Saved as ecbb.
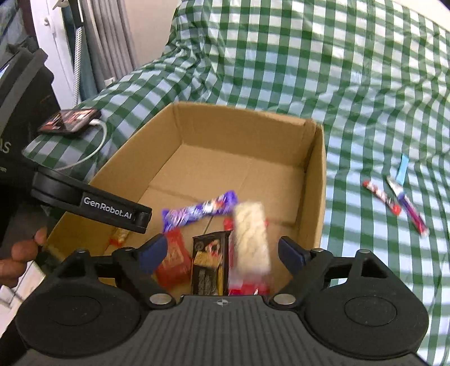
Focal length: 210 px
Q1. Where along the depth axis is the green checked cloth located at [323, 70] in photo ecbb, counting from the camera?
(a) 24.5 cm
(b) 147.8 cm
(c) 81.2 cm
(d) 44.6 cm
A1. d

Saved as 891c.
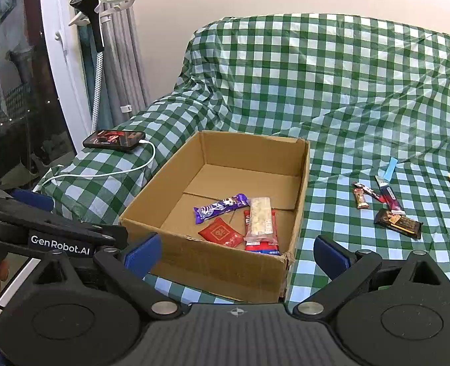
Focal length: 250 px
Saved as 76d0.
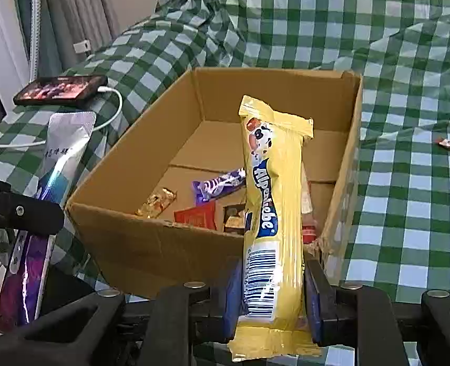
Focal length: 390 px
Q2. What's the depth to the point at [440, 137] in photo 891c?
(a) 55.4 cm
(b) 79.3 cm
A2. a

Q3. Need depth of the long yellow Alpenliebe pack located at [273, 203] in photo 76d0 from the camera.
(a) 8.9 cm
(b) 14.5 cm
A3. b

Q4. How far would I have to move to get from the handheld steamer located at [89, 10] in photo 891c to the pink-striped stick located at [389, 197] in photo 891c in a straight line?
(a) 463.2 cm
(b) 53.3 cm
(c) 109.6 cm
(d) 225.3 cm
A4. c

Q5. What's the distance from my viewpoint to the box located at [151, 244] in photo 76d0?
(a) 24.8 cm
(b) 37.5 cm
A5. b

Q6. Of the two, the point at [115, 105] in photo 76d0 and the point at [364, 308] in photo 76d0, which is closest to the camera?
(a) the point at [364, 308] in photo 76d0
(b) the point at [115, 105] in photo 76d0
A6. a

